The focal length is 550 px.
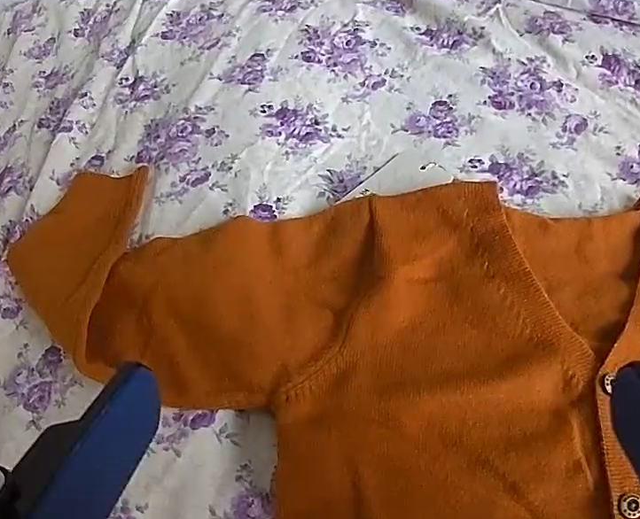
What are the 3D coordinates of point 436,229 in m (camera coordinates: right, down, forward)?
(0.069, -0.017, 0.316)

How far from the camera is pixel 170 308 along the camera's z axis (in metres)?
0.30

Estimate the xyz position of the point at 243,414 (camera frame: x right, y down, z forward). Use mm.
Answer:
(-41, 81, 274)

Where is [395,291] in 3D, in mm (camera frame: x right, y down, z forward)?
(41, 18, 294)

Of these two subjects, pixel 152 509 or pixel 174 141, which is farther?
pixel 174 141

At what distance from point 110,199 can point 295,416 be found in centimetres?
21.2

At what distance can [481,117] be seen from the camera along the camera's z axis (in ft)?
1.29

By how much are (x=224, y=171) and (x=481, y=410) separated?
0.23 m

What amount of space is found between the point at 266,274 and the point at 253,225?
0.04 meters

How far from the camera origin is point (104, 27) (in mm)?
542

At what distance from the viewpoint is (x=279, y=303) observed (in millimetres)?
304

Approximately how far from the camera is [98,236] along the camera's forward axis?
1.115ft

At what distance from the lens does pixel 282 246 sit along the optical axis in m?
0.33

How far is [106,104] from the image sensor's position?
451 mm

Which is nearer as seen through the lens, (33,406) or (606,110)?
(33,406)

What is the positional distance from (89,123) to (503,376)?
0.39 metres

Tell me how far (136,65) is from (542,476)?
1.540 feet

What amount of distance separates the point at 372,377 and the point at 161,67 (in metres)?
0.36

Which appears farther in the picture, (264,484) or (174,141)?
(174,141)

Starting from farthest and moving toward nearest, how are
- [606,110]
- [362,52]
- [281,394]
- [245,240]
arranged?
[362,52] > [606,110] > [245,240] > [281,394]

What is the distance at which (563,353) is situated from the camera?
10.11 inches

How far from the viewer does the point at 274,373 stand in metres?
0.27

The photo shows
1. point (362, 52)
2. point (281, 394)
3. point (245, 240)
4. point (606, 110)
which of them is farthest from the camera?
point (362, 52)
